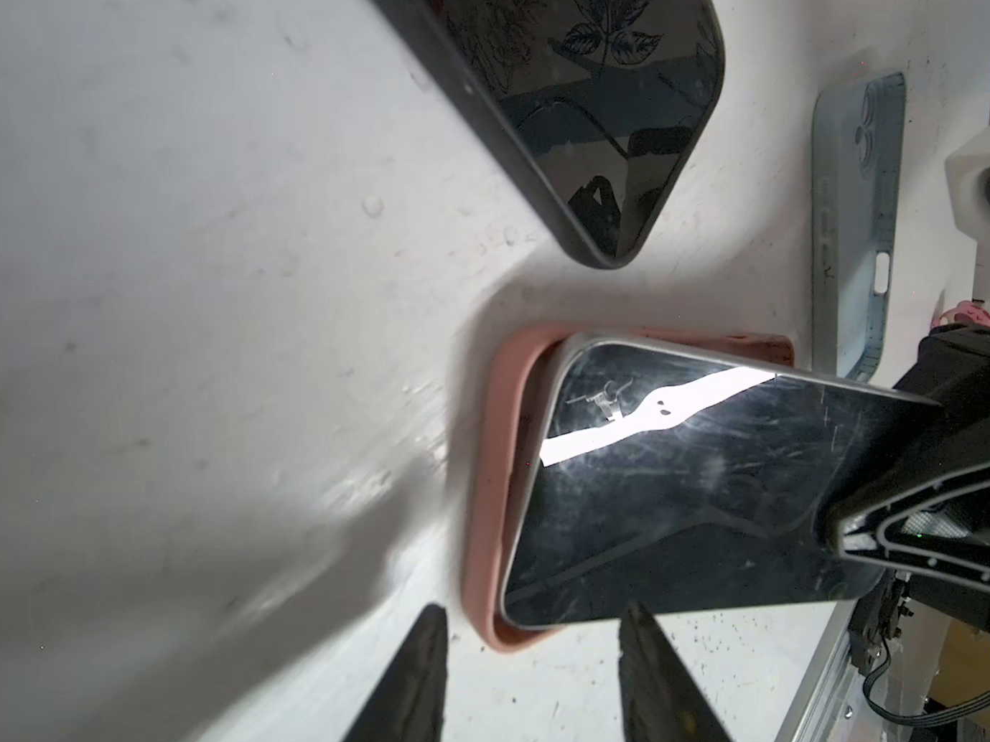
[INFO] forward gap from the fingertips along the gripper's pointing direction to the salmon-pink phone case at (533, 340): 0.034 meters
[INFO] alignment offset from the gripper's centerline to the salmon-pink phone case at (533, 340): 0.001 meters right, then 0.042 meters up
